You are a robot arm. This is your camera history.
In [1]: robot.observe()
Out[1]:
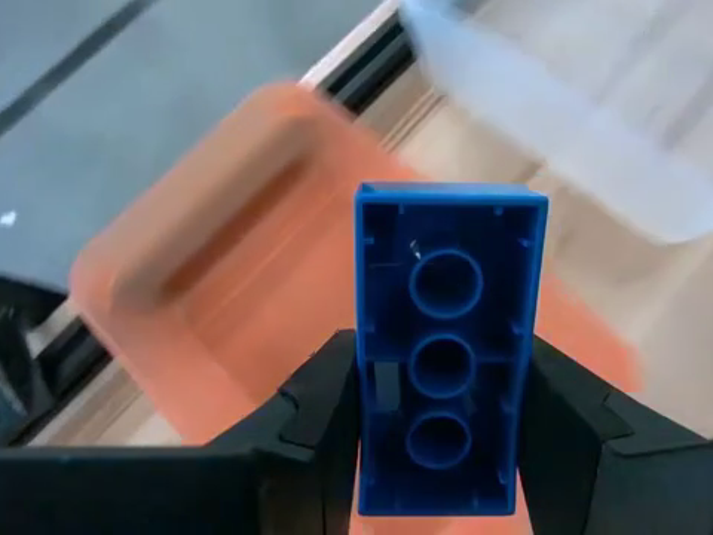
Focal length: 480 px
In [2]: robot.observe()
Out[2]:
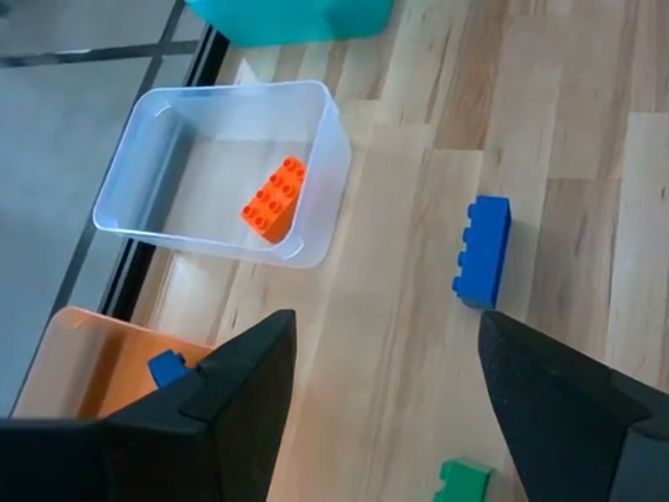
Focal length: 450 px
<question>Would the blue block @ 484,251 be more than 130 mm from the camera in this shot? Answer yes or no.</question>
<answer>yes</answer>
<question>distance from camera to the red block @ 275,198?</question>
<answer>352 mm</answer>
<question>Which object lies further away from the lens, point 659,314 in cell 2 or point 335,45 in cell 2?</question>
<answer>point 335,45 in cell 2</answer>
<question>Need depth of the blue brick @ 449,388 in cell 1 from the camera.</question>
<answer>85 mm</answer>
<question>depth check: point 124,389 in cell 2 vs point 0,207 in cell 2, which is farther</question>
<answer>point 0,207 in cell 2</answer>
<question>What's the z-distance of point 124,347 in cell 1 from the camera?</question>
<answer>197 mm</answer>
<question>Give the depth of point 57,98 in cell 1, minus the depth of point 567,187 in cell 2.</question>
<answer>1144 mm</answer>
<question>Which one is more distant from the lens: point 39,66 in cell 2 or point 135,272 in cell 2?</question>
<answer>point 39,66 in cell 2</answer>
